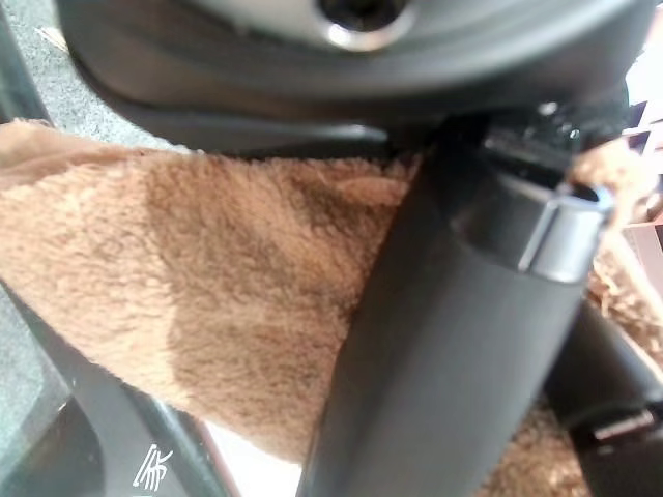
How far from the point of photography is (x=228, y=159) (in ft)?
0.220

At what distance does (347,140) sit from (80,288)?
7.1cm

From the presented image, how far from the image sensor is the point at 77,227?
0.074 m

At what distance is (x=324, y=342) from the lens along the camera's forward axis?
7.6 centimetres

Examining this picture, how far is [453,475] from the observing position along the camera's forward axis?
6.8 cm

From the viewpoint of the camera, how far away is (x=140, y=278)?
74 millimetres

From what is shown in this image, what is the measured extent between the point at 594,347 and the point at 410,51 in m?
0.075

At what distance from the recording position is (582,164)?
0.062 metres

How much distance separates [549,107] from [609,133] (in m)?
0.014

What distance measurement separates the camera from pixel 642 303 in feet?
0.260

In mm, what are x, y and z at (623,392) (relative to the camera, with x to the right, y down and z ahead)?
(60, 29, 69)

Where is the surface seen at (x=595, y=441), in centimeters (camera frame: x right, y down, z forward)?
(5.5, 4.1, 7.0)

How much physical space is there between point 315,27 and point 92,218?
0.220ft

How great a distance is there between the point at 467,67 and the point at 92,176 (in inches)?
3.16

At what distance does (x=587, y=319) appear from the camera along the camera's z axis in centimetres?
7.6

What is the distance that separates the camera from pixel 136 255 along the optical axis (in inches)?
2.92

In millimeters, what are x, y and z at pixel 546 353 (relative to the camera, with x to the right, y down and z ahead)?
(37, 17, 58)

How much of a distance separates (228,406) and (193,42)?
0.077m
